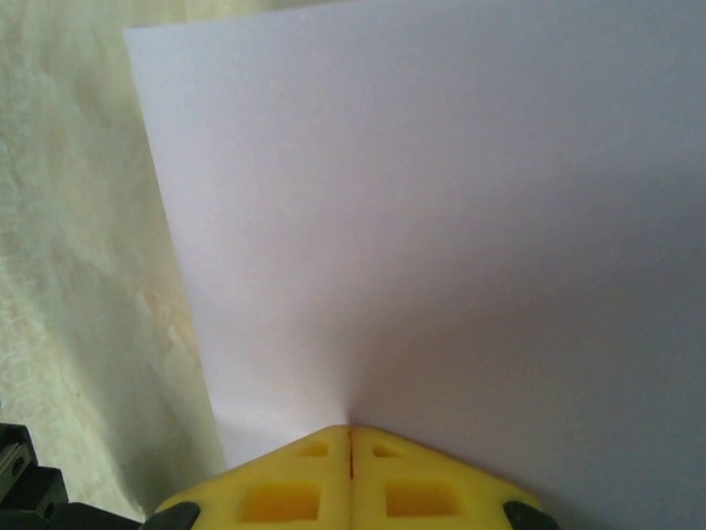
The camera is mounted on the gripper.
- How much farther away does the point at (x=394, y=379) sit than the point at (x=621, y=190)? Tell me briefly.
- I'd say 3 centimetres.
- Is the point at (x=582, y=365) farther from the camera than the point at (x=113, y=135), or is it the other way around? Tell me briefly.
- The point at (x=113, y=135) is farther.
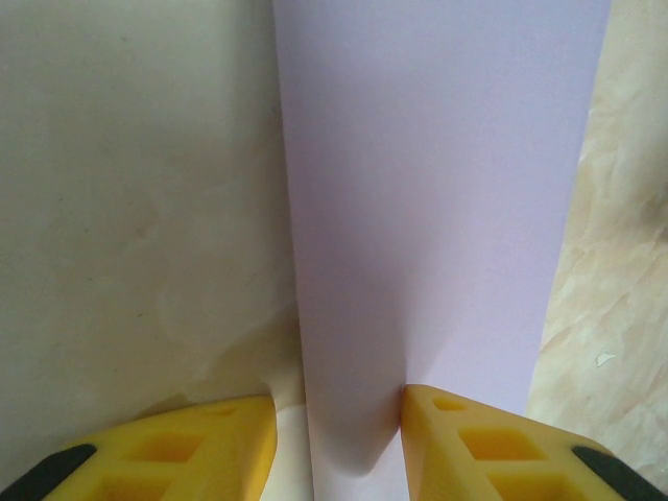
- How much farther away does the point at (x=356, y=360) sit than the point at (x=162, y=217)? Tell me briefly.
- I'd say 3 centimetres.
- Is the point at (x=421, y=335) farther from the camera than the point at (x=571, y=222), or is it the other way around? Tell me briefly.
- The point at (x=571, y=222) is farther.
